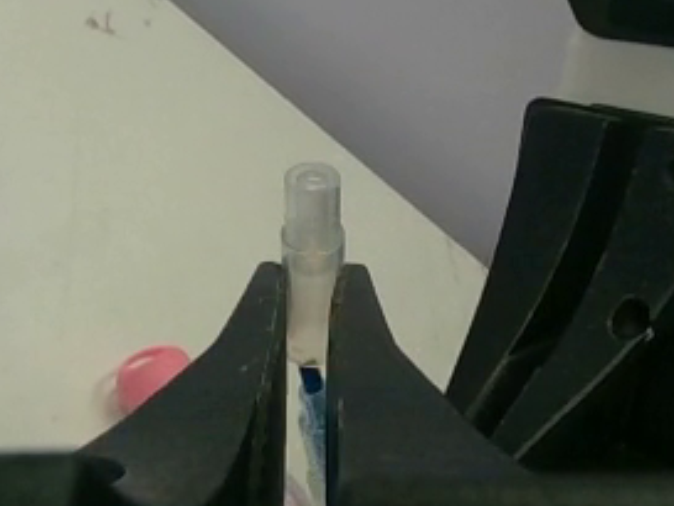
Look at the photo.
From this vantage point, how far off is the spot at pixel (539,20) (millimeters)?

742 millimeters.

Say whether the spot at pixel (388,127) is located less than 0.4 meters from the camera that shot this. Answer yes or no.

No

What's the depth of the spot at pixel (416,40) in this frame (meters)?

It's about 0.795 meters away.

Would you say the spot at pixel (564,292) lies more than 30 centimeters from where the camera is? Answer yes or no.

No

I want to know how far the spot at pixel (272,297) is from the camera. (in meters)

0.130 meters.

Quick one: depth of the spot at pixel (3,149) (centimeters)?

Estimated at 61.2 centimeters.

